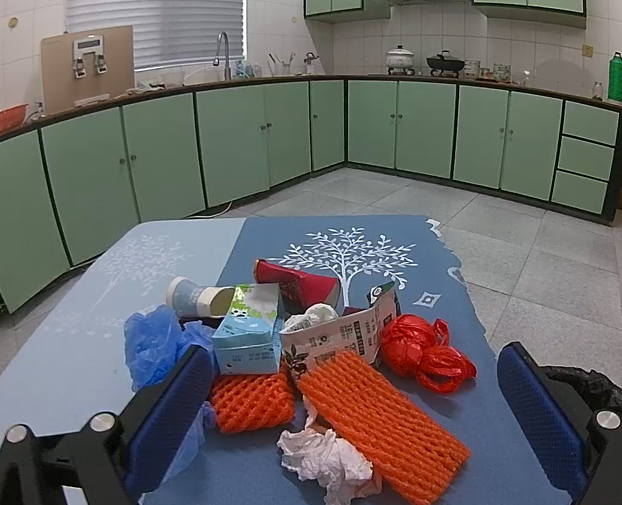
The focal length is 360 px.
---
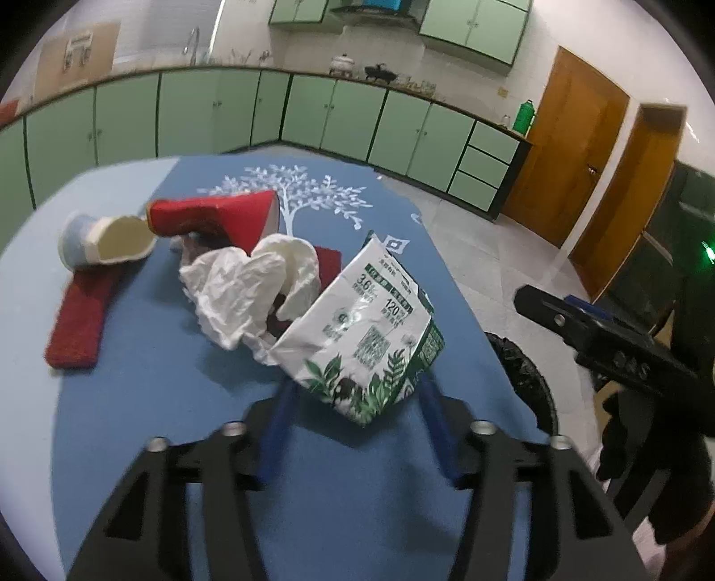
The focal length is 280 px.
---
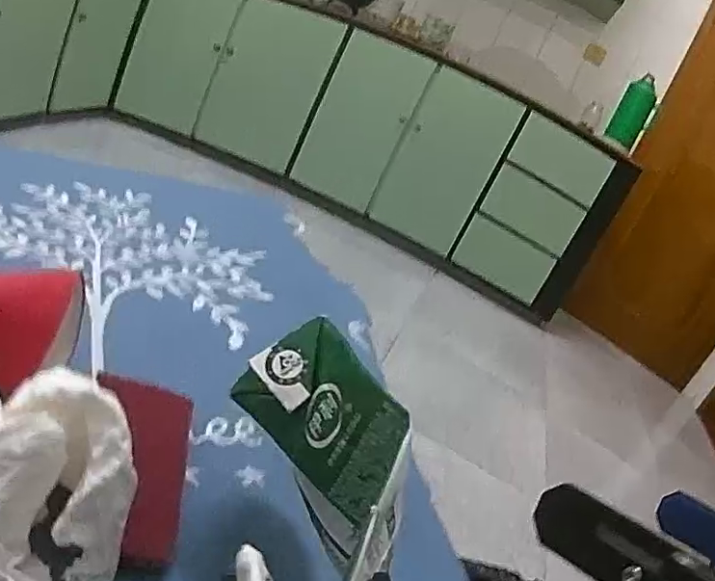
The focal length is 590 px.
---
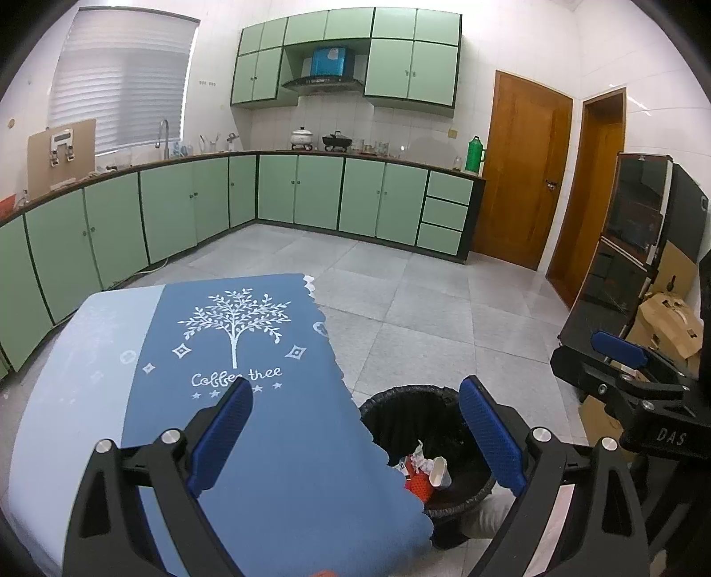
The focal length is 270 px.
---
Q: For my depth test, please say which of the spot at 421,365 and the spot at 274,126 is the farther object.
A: spot at 274,126
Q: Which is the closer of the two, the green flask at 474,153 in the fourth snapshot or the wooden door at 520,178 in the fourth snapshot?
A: green flask
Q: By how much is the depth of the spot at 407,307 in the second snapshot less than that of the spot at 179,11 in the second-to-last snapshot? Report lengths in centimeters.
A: 214.2
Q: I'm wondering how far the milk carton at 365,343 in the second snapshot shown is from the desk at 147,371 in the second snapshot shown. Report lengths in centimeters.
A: 12.0
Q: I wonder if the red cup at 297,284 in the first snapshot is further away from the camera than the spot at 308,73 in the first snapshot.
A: Nope
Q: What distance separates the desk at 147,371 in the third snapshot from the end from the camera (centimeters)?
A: 11.5
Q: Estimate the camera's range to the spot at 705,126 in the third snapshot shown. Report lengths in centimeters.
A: 235.2
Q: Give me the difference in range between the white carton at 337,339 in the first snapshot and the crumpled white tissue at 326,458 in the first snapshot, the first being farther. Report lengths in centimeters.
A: 8.8
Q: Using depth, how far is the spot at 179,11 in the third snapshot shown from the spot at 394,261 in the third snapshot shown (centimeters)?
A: 142.7
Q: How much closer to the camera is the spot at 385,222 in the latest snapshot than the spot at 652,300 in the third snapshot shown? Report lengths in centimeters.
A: 35.1
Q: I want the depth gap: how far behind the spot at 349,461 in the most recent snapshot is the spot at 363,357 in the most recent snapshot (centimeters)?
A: 88.6
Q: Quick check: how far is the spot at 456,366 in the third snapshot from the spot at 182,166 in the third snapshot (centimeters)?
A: 129.5
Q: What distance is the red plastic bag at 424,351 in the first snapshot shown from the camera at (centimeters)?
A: 28.3
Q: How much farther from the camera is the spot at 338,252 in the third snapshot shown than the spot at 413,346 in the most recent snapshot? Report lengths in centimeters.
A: 76.7
